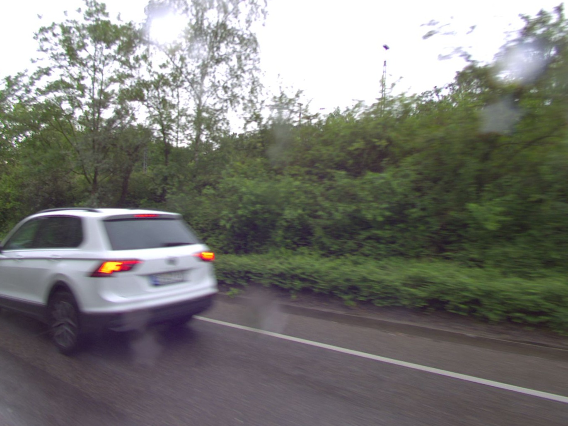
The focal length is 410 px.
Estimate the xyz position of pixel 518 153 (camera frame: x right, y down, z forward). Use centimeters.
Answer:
(348, -87, 656)

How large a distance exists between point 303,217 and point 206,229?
476cm

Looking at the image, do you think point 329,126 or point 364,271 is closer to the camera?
point 364,271

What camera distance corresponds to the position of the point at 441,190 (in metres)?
7.25

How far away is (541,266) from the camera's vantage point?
19.1 feet

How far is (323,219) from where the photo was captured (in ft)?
26.6

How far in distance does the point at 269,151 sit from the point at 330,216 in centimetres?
427

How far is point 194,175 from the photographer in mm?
11696

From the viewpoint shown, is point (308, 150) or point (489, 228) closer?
point (489, 228)

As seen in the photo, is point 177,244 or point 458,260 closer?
point 177,244

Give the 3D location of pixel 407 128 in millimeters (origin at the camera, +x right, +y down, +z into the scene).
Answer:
(2554, -1721, 8913)

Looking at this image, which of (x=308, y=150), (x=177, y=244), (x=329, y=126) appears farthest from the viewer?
(x=308, y=150)

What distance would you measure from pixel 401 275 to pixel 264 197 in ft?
12.0

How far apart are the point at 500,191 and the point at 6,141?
21372 mm

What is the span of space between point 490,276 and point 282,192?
14.1 feet

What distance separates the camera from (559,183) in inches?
255

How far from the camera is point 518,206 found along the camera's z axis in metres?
6.18

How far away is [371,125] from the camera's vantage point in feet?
31.3

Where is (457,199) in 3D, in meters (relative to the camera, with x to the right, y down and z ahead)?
(3.00, -0.22, 7.54)

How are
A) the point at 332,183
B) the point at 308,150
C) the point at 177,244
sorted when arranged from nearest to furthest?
the point at 177,244 → the point at 332,183 → the point at 308,150

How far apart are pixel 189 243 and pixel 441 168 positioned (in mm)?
6010

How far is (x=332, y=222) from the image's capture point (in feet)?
26.8

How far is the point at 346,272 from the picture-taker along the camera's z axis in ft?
21.5
